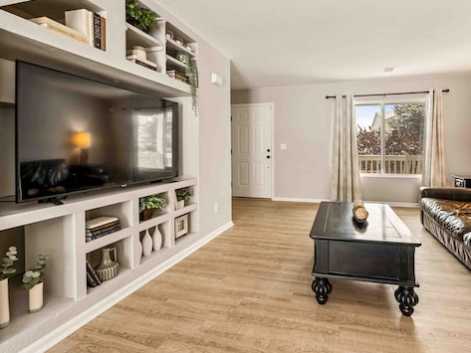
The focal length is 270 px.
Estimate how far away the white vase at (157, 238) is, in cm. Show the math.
Edges: (156, 225), (158, 250)
Real size ≈ 23.3 cm
Apparent size = √((158 - 156)² + (250 - 225)²) = 25 px
Distance from the camera = focal length · real size / apparent size = 270 · 23.3 / 25 = 251.6 cm
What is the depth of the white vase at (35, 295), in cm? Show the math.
Edges: (35, 284), (36, 311)
Real size ≈ 15.7 cm
Apparent size = √((36 - 35)² + (311 - 284)²) = 27 px
Distance from the camera = focal length · real size / apparent size = 270 · 15.7 / 27 = 157.0 cm
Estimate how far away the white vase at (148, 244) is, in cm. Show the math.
Edges: (147, 229), (147, 256)
Real size ≈ 23.2 cm
Apparent size = 256 - 229 = 27 px
Distance from the camera = focal length · real size / apparent size = 270 · 23.2 / 27 = 232.0 cm
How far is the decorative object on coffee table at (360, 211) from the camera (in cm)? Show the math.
Edges: (360, 202), (360, 223)
Real size ≈ 17.5 cm
Apparent size = 223 - 202 = 21 px
Distance from the camera = focal length · real size / apparent size = 270 · 17.5 / 21 = 225.0 cm
